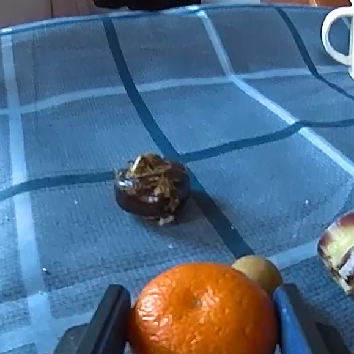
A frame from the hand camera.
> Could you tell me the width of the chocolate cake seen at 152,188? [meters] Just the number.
0.041
